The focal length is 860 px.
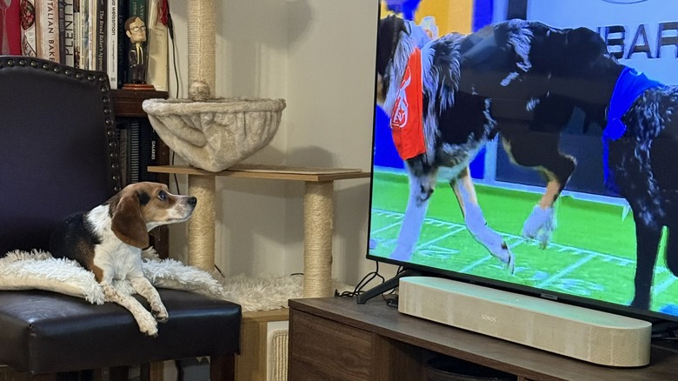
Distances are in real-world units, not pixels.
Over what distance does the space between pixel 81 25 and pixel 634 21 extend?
176 cm

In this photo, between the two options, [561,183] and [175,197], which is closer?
[561,183]

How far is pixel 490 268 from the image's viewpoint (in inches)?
84.2

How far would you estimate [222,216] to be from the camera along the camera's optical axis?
3.29 metres

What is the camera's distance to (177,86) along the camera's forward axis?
3.13 m

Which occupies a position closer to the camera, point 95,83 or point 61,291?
point 61,291

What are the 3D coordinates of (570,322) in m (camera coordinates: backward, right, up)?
(-1.83, 0.49, -0.28)

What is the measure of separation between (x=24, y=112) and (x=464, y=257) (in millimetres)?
1343

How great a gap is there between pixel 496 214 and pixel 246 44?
59.5 inches

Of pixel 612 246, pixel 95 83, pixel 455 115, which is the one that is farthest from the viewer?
pixel 95 83

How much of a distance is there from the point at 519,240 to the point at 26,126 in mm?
1453

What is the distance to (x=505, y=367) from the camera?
182 cm

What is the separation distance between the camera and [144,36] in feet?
9.33

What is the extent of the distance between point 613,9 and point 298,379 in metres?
1.26

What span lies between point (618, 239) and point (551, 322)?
23cm

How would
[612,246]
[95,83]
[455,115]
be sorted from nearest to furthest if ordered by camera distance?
[612,246]
[455,115]
[95,83]

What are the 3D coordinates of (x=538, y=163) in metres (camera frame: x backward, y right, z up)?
(-2.01, 0.47, 0.06)

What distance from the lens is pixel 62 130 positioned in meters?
2.57

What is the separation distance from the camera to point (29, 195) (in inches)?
98.4

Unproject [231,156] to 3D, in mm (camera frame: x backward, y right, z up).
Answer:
(-2619, -327, 105)

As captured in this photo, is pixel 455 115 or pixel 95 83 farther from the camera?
pixel 95 83

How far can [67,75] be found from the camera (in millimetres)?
2619

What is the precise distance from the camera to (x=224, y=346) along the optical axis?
2.24m
